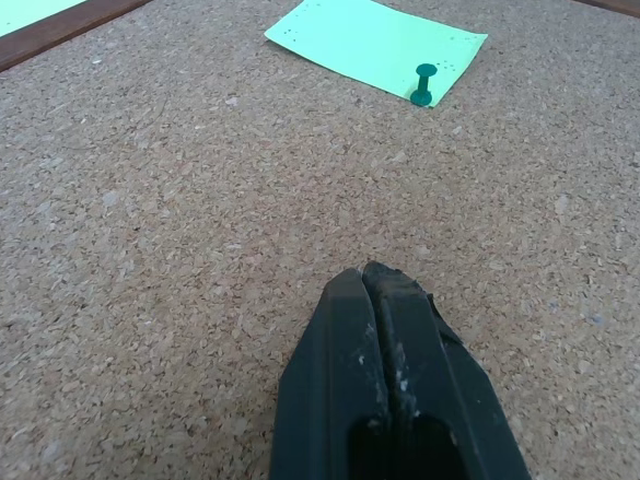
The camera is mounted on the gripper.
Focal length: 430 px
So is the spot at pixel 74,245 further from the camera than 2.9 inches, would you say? yep
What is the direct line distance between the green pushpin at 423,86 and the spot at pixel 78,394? Best guess: 138 millimetres.
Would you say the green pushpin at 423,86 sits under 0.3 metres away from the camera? yep
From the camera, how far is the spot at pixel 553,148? 140 millimetres from the camera.
